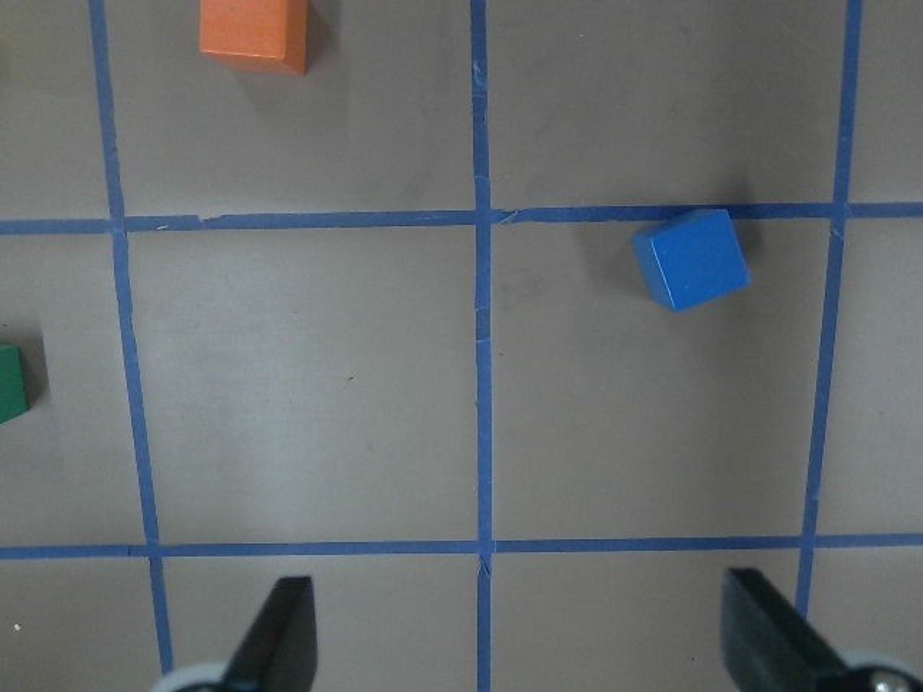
Query: Relative to the gripper in the camera image, which side does the blue block seen at column 690, row 255 occupy, right or left?
a: right
b: left
Result: a
Query: If the aim is to nudge the blue block seen at column 690, row 255 so it ends up further from the green cube seen at column 15, row 404, should the gripper contact the blue block seen at column 690, row 255 on its left or right side from the camera's perspective?
a: left
b: right
Result: a
Query: With pixel x increasing to the right, is the green cube seen at column 15, row 404's x-coordinate minus the image centre's x negative or positive?
a: positive
b: negative
Result: b
